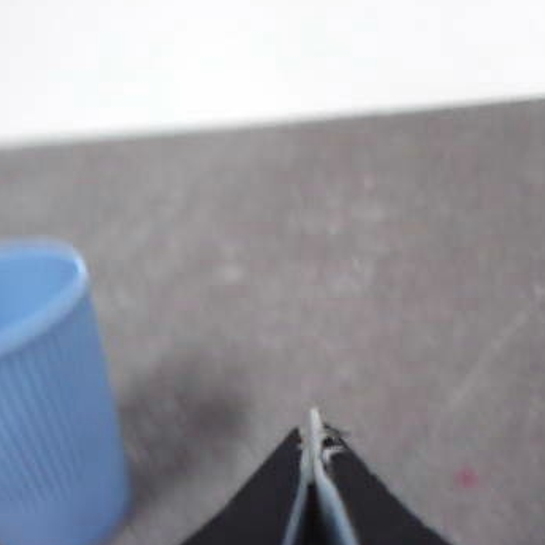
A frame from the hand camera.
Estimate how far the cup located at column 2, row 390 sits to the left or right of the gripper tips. Roughly 10.2 cm to the left.
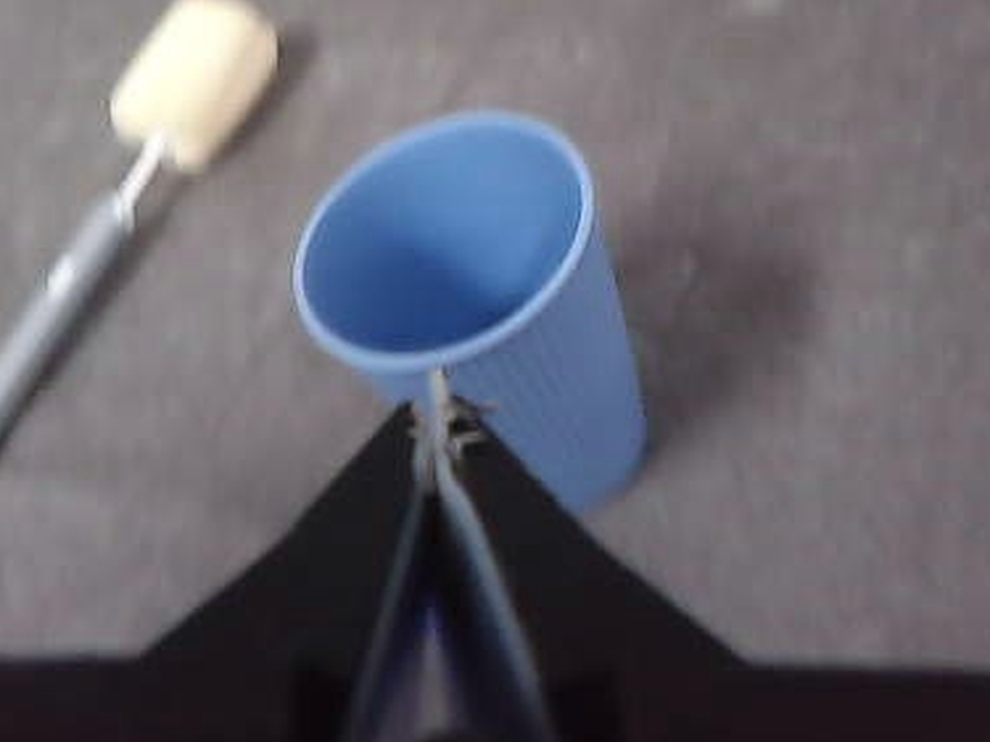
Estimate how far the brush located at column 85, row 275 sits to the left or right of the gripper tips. Roughly 14.9 cm to the left.
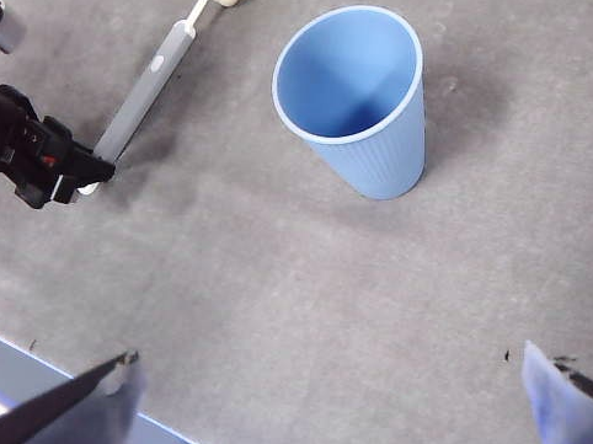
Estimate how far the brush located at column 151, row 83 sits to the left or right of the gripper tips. Roughly 15.4 cm to the left.
